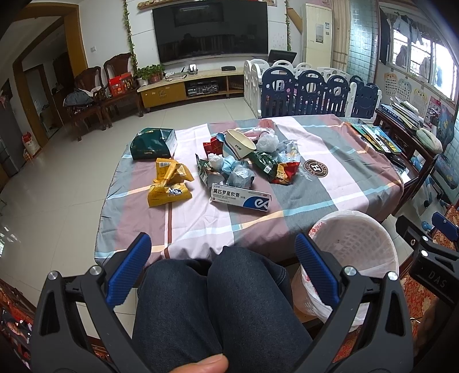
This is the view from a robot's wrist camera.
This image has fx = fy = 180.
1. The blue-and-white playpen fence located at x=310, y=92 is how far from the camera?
149.7 cm
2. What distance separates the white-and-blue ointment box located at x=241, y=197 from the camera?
39.0 cm
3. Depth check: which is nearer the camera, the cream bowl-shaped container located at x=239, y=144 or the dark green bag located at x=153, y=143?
the cream bowl-shaped container
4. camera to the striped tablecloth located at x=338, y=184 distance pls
43.7 cm
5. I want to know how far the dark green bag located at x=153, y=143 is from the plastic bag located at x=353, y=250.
72.4 cm
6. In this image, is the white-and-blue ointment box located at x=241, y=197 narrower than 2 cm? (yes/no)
no
